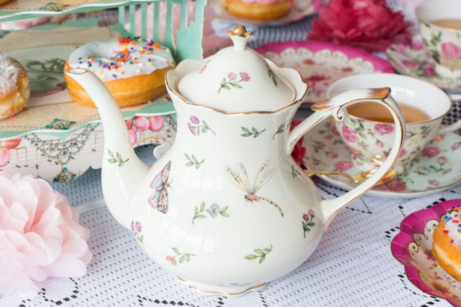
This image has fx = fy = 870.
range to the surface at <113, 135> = 62 cm
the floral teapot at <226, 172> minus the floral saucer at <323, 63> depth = -32 cm
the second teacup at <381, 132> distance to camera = 71 cm
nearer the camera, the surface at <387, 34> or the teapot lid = the teapot lid
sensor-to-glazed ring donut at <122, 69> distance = 72 cm
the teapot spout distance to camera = 62 cm
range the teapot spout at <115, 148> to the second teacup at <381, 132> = 23 cm
